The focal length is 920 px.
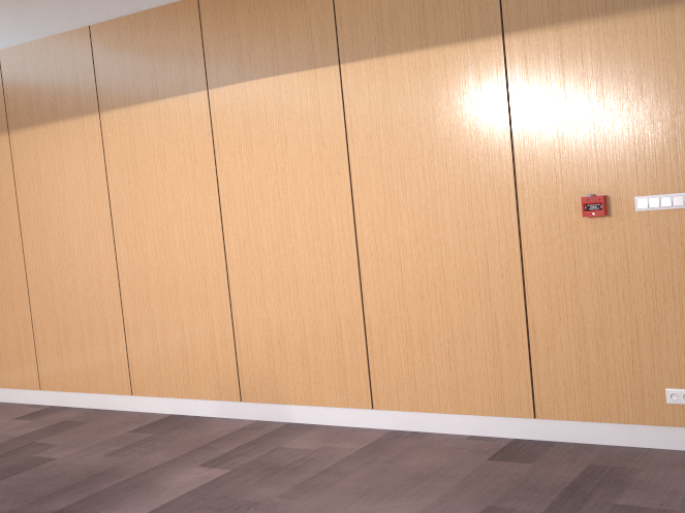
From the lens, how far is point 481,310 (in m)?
5.59

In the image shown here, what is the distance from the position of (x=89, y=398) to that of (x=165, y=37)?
300cm

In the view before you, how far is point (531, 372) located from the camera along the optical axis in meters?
5.48

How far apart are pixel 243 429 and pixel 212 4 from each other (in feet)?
9.73

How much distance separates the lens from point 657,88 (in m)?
4.95

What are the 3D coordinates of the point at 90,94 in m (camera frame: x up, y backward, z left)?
(1.26, -7.02, 1.96)

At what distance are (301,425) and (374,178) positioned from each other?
70.5 inches

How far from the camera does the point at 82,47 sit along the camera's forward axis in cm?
701

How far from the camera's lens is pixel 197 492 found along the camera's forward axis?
5.02m

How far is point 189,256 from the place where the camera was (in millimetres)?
6695

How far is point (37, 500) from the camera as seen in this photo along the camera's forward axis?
5116mm

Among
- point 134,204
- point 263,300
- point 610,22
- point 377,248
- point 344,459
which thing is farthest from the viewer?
point 134,204

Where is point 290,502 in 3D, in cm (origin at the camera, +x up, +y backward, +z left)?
(-128, -475, 27)

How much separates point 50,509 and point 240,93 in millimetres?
3008

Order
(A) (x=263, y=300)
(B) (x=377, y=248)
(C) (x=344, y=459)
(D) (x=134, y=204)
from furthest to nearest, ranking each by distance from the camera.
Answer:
1. (D) (x=134, y=204)
2. (A) (x=263, y=300)
3. (B) (x=377, y=248)
4. (C) (x=344, y=459)

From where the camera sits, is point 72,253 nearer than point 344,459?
No

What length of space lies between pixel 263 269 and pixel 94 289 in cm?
170

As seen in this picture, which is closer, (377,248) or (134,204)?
(377,248)

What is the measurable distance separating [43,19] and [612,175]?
4613 mm

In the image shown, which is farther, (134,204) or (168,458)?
(134,204)

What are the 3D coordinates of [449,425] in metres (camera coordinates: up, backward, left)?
(-1.06, -5.79, -0.67)

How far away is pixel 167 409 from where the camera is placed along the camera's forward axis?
275 inches

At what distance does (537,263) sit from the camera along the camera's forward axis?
5.38 m
